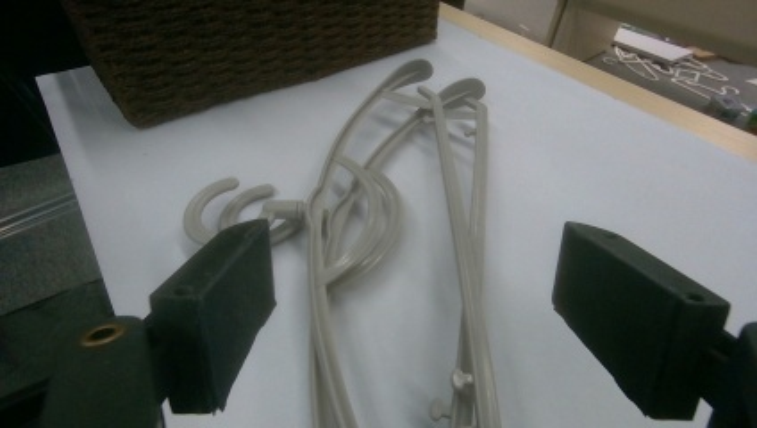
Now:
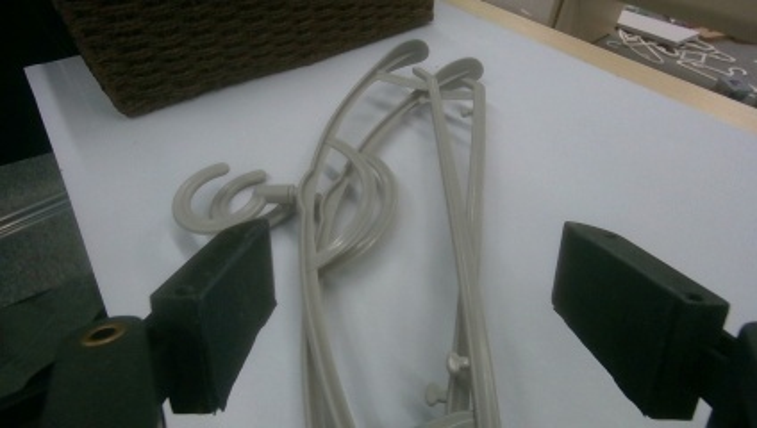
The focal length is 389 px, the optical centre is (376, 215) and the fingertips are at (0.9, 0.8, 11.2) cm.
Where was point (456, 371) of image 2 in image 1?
[460, 388]
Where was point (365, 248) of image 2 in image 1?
[371, 265]
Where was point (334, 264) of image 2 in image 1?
[342, 281]
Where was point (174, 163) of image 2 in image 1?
[183, 175]
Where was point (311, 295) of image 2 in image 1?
[320, 310]
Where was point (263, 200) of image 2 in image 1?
[272, 216]
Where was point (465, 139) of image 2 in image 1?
[468, 158]
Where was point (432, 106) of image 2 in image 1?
[436, 124]
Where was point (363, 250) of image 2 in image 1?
[369, 267]
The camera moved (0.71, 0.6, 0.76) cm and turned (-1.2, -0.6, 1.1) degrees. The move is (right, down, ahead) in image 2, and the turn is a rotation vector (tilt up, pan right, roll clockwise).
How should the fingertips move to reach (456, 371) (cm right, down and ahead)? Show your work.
In image 1: (460, 388)
Lens distortion: small
Corrected for the turn = (460, 388) rotated by (1.2, 0.6, -1.1) degrees = (467, 377)
Parallax in x = 467 - 456 = 11 px
Pixels from centre = 467 - 376 = 91 px
Depth = (focal length × move right - pixels from centre × move ahead) / parallax = (389 × 0.71 - 91 × 0.76) / 11 = (276.19 - 69.16) / 11 = 207.03 / 11 = 18.8 cm
Right of the camera = (x - centre x) × depth / focal length = (456 - 376) × 18.8 / 389 = 3.9 cm
Down from the camera = (y - centre y) × depth / focal length = (371 - 215) × 18.8 / 389 = 7.5 cm
Offset = (right, down, depth) - fingertips = (3.9, 7.5, 18.8) - (0.9, 0.8, 11.2) = (3.0, 6.7, 7.6) cm
Between the fingers? no
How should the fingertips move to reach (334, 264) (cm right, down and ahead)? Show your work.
In image 1: (342, 281)
Lens distortion: small
Corrected for the turn = (342, 281) rotated by (1.2, 0.6, -1.1) degrees = (347, 273)
Parallax in x = 347 - 334 = 13 px
Pixels from centre = 347 - 376 = -29 px
Depth = (focal length × move right - pixels from centre × move ahead) / parallax = (389 × 0.71 - (-29) × 0.76) / 13 = (276.19 - (-22.04)) / 13 = 298.23 / 13 = 22.9 cm
Right of the camera = (x - centre x) × depth / focal length = (334 - 376) × 22.9 / 389 = -2.5 cm
Down from the camera = (y - centre y) × depth / focal length = (264 - 215) × 22.9 / 389 = 2.9 cm
Offset = (right, down, depth) - fingertips = (-2.5, 2.9, 22.9) - (0.9, 0.8, 11.2) = (-3.4, 2.1, 11.7) cm
Between the fingers? no
